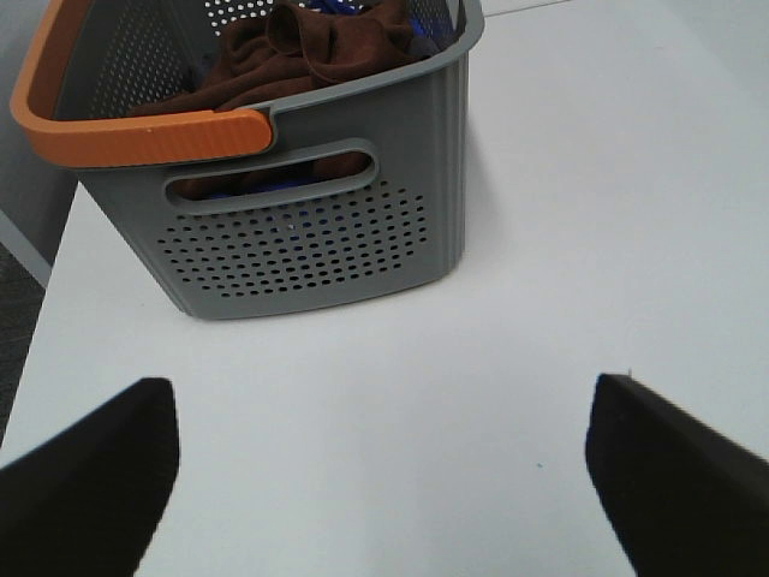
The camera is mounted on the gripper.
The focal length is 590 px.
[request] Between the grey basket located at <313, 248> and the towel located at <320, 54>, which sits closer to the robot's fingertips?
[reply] the grey basket
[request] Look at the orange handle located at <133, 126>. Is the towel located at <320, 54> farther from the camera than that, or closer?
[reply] farther
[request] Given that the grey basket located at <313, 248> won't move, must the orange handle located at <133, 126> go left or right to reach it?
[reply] right
